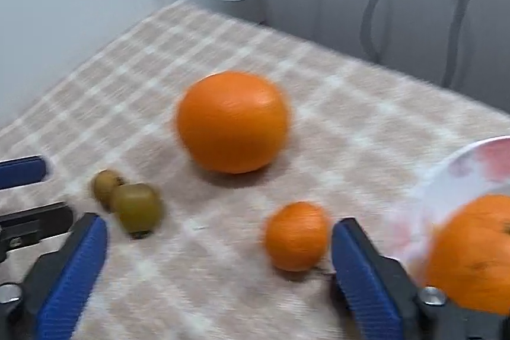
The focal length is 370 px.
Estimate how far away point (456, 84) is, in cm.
41.2
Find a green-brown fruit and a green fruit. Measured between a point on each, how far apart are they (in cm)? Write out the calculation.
Green-brown fruit: at (105, 180), depth ≈ 23.8 cm
Green fruit: at (139, 207), depth ≈ 21.8 cm
Gap across the image ≈ 3.0 cm
Depth gap = 23.8 − 21.8 = 2.0 cm
Distance = √(gap across the image² + depth gap²) = √(3.0² + 2.0²) = 3.6 cm
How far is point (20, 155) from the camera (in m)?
0.314
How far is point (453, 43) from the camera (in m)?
0.382
